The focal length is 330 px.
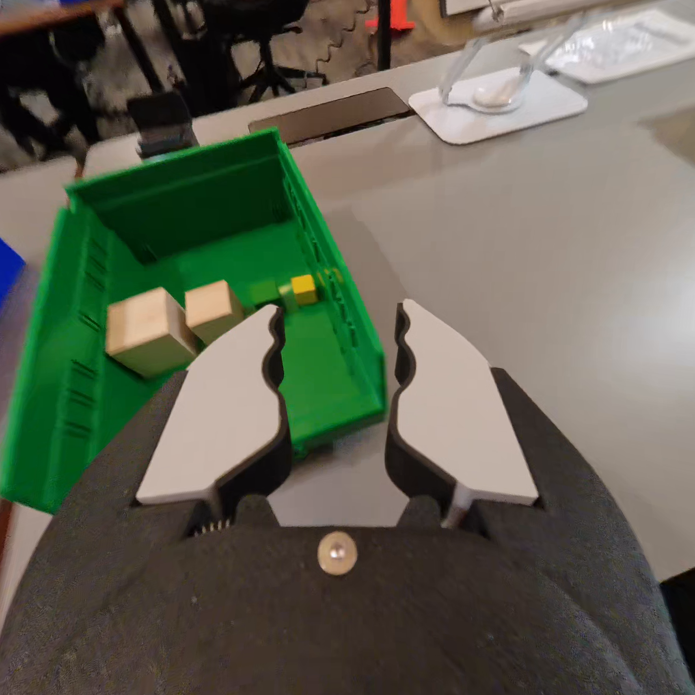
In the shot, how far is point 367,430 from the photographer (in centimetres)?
26.8

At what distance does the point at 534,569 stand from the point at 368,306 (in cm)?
28.7

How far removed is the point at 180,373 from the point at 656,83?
2.484 ft

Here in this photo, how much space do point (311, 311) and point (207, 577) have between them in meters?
0.28

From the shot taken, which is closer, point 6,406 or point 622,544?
point 622,544

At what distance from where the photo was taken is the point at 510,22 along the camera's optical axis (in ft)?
1.07

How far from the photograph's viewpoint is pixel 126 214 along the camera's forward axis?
13.09 inches

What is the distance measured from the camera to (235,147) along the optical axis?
1.037ft

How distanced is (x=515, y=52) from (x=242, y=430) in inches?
31.97

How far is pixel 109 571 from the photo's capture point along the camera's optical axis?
2.08 inches

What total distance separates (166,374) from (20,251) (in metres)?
0.33

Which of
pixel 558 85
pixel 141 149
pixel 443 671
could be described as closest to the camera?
pixel 443 671

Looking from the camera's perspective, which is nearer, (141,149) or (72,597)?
(72,597)

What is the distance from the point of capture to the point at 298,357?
0.987ft

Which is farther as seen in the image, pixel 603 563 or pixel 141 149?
pixel 141 149

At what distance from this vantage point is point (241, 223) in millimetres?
381

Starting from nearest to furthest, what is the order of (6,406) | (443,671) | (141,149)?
1. (443,671)
2. (6,406)
3. (141,149)

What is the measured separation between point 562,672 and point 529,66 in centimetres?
68.8

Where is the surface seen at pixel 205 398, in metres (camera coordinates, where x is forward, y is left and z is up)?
(0.083, 0.036, -0.012)

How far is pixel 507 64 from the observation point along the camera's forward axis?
54.8 centimetres

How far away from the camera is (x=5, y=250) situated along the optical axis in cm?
38.8

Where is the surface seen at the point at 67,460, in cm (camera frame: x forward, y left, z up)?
(20.6, 17.5, -6.9)

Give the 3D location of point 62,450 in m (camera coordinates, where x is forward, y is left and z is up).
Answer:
(0.204, 0.178, -0.062)
